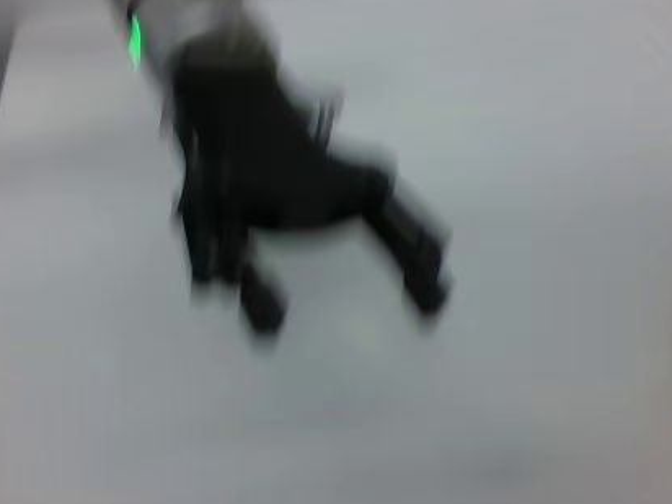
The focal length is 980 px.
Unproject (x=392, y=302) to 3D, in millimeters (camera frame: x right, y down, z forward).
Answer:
(30, 27, 526)

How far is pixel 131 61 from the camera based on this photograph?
28.95 inches

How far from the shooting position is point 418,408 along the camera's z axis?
1.539 ft

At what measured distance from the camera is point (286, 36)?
760 millimetres

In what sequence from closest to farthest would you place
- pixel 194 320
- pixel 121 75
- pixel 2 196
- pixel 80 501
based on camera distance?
1. pixel 80 501
2. pixel 194 320
3. pixel 2 196
4. pixel 121 75

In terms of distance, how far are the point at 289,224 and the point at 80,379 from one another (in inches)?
6.10

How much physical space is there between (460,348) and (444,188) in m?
0.137

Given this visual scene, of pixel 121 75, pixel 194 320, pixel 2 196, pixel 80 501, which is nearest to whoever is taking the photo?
pixel 80 501

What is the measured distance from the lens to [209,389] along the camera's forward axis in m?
0.482

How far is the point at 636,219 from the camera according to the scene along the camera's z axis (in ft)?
1.888

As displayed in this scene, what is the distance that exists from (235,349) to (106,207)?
149 millimetres

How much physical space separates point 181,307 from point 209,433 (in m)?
0.089

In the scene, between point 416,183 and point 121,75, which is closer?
point 416,183

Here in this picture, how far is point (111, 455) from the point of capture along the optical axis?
452 millimetres

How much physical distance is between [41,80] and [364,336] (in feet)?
1.161

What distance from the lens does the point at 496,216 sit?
0.581 metres

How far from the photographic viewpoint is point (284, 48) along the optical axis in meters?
0.746

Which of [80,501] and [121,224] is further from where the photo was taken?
[121,224]

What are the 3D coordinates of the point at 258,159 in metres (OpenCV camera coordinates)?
(-0.032, -0.039, 0.413)

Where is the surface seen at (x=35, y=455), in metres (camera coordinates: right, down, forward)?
(-0.137, 0.093, 0.453)

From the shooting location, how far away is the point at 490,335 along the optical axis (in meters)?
0.506

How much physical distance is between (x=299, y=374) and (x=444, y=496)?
0.099m

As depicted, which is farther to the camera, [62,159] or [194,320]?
[62,159]
